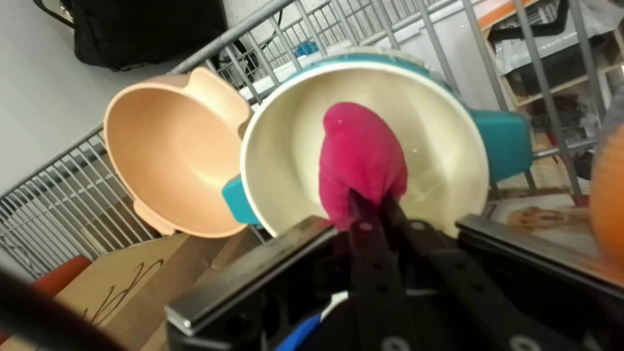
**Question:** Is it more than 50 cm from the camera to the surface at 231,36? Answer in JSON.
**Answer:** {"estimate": false}

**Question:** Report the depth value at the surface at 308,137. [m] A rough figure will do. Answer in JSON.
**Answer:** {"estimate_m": 0.20}

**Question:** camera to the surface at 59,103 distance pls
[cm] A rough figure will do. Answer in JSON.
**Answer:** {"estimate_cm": 73}

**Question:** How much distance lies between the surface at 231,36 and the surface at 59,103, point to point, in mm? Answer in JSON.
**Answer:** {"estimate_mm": 670}

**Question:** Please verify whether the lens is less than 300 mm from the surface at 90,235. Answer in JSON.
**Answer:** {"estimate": false}

